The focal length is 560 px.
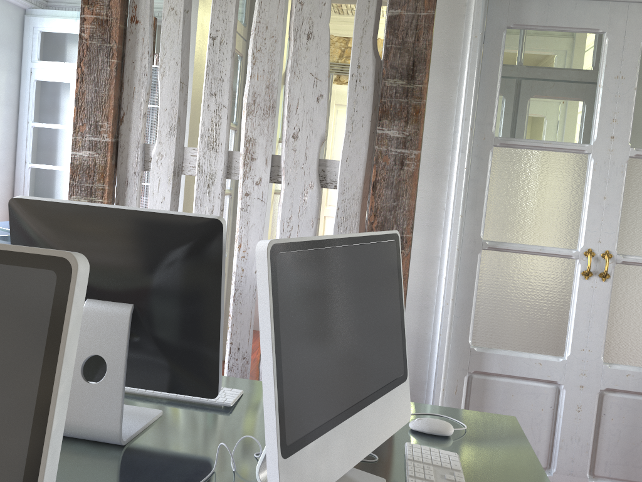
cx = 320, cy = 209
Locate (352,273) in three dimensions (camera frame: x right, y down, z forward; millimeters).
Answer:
(58, 120, 1040)

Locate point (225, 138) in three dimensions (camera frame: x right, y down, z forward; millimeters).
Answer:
(-399, -298, 2316)

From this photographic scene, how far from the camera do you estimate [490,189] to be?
2209 mm

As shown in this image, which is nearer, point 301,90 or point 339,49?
point 301,90

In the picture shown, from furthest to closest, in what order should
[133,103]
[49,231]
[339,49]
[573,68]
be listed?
1. [339,49]
2. [133,103]
3. [573,68]
4. [49,231]

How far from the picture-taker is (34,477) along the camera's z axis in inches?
21.5

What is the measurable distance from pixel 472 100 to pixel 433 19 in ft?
1.14

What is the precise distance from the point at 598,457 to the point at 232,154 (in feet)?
6.28

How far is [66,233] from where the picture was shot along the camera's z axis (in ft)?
3.89

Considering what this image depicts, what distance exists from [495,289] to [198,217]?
147 cm

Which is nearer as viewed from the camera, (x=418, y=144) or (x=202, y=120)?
(x=418, y=144)

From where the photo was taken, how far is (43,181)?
6227 mm

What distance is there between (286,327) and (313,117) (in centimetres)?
152

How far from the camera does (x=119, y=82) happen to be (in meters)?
2.35

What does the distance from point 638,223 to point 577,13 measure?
84cm

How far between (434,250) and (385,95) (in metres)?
0.64

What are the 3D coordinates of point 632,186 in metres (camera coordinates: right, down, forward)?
(1.20, -0.09, 2.14)

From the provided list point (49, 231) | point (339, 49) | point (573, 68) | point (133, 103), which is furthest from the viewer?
point (339, 49)

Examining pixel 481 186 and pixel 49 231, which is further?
pixel 481 186

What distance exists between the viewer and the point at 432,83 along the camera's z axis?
7.08ft

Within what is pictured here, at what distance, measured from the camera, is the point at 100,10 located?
2.31 m

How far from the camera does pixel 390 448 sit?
124 cm

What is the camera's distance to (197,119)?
270 cm
